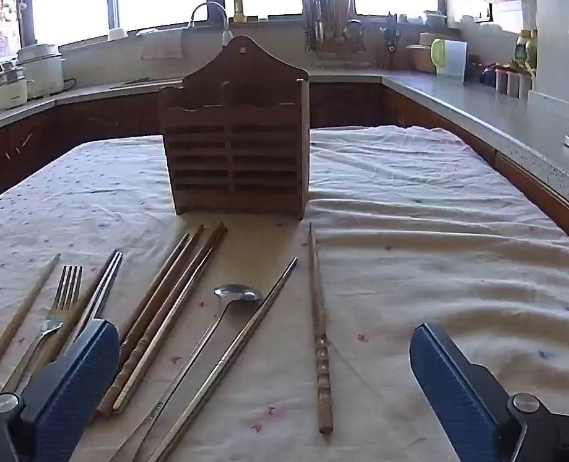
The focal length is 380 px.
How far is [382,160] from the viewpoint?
0.55 metres

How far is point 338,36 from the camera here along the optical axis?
159.3 cm

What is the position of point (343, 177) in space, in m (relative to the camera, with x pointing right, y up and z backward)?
(0.076, 0.068, -0.487)

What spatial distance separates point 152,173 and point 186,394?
405 mm

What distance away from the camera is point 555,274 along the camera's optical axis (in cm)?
27.2

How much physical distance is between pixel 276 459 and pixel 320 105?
139.7 cm

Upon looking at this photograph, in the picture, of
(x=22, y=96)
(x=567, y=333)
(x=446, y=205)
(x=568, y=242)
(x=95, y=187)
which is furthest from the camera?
(x=22, y=96)

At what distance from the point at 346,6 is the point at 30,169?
1589mm

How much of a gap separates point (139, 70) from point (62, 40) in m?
0.73

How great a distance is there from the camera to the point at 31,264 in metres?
0.31

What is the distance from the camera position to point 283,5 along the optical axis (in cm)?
184.9

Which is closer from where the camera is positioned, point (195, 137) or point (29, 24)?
point (195, 137)

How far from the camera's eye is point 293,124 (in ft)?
1.13

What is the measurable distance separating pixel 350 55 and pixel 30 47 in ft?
5.48

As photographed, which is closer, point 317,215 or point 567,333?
point 567,333

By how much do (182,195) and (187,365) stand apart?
8.91 inches

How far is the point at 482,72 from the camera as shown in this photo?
131.5 cm

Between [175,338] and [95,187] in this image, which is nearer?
[175,338]

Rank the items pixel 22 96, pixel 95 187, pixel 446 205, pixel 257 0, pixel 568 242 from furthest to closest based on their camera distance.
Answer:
pixel 257 0, pixel 22 96, pixel 95 187, pixel 446 205, pixel 568 242

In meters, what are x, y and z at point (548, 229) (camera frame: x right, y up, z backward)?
(0.285, -0.001, -0.340)

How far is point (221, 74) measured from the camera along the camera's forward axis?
389 mm

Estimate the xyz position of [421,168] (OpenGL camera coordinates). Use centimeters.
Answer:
(19.4, 8.7, -51.1)

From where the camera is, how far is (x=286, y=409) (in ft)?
0.60
